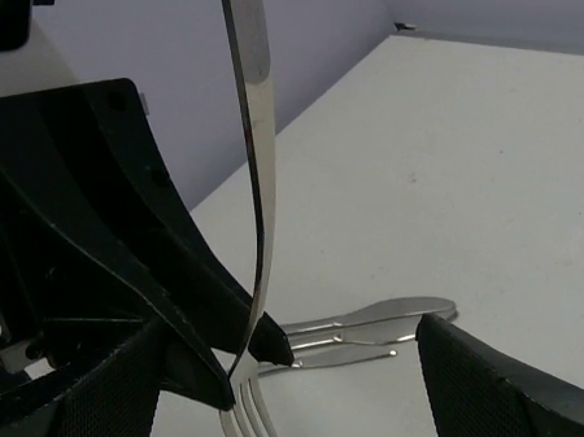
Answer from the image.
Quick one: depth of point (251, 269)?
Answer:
62.3 centimeters
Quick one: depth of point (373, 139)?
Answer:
68.9 centimeters
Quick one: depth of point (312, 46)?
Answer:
85.7 centimeters
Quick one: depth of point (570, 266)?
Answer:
41.7 centimeters
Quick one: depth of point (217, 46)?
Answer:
78.2 centimeters
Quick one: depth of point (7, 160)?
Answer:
16.0 centimeters
